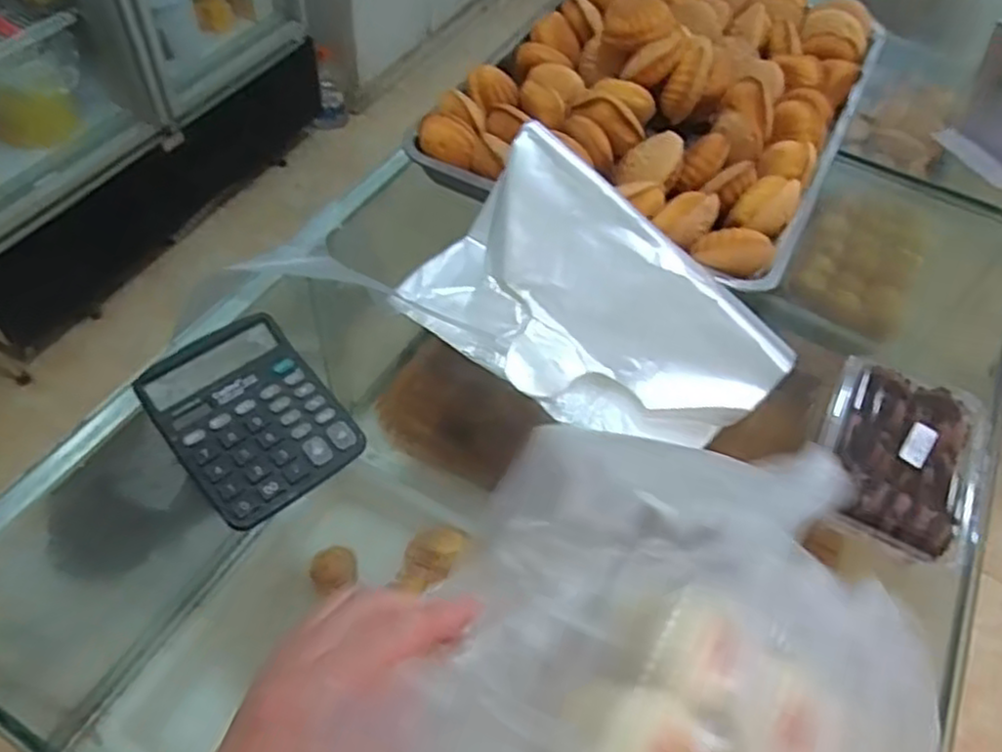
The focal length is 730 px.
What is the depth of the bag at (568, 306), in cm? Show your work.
Opposite edges: (484, 201), (751, 410)
Actual size ≈ 29.3 cm
Size in pixels = √((751 − 484)² + (410 − 201)²) = 339 px
Depth = focal length × actual size ÷ size in pixels = 730 × 29.3 ÷ 339 = 63.1 cm
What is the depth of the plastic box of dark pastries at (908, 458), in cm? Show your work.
Opposite edges: (947, 388), (892, 546)
Actual size ≈ 13.0 cm
Size in pixels = √((947 − 892)² + (546 − 388)²) = 167 px
Depth = focal length × actual size ÷ size in pixels = 730 × 13.0 ÷ 167 = 56.8 cm
